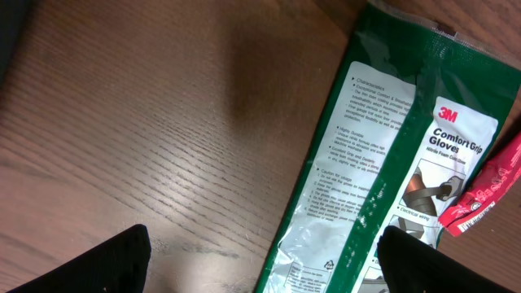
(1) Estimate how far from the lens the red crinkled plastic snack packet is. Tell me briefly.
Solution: 20.1 centimetres or so.
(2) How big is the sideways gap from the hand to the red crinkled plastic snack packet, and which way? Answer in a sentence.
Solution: My estimate is 18.2 centimetres to the right.
